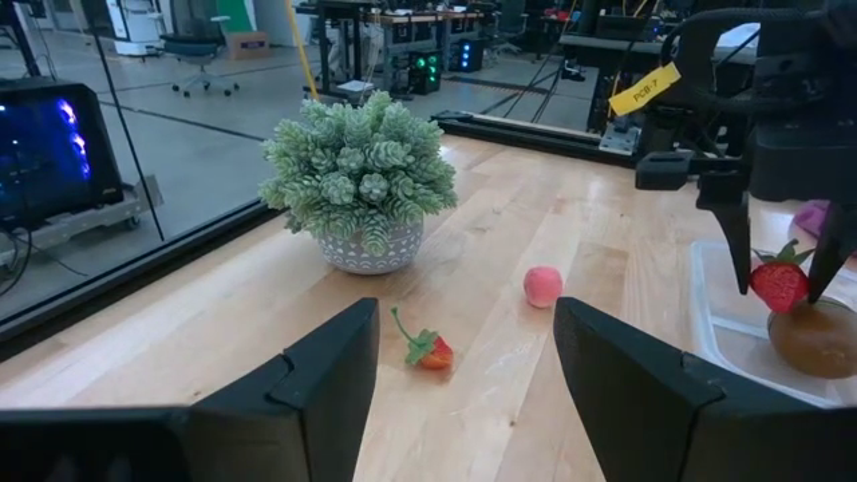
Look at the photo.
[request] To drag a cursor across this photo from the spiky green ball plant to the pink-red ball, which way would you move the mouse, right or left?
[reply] right
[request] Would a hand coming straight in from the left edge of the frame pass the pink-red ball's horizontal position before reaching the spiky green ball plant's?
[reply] no
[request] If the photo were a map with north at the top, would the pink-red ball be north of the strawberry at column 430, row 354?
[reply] yes
